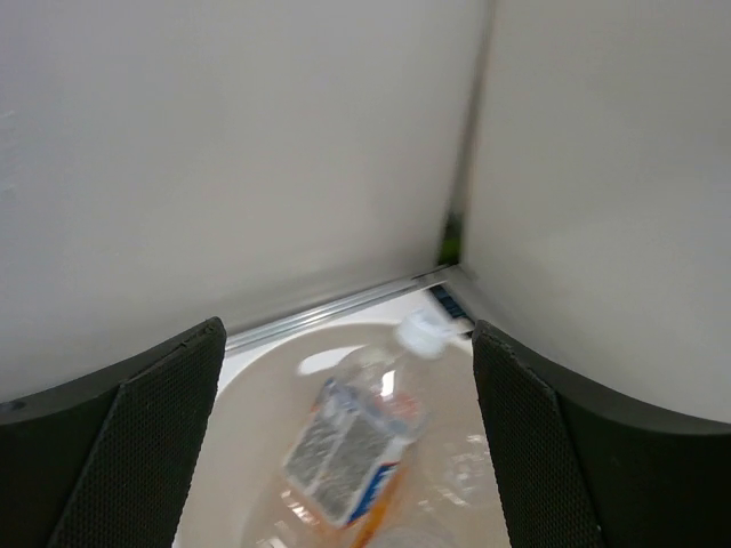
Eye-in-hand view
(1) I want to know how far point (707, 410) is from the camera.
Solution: 394 millimeters
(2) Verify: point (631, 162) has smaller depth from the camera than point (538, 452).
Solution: no
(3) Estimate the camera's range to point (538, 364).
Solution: 103 millimeters
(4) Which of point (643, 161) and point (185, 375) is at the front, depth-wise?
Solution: point (185, 375)
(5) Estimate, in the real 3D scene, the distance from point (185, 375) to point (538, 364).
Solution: 89 millimeters
